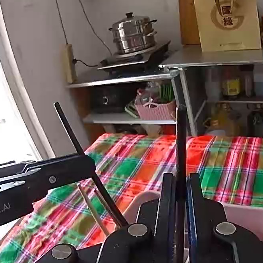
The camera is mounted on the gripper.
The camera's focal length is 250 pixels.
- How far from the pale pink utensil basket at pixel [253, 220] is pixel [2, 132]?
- ~12.0 ft
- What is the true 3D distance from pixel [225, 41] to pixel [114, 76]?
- ~2.0 ft
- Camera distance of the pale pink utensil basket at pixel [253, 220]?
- ~0.6 ft
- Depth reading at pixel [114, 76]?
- ~4.3 ft
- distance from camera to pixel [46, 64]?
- ~4.4 ft
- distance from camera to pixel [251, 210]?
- ~0.6 ft
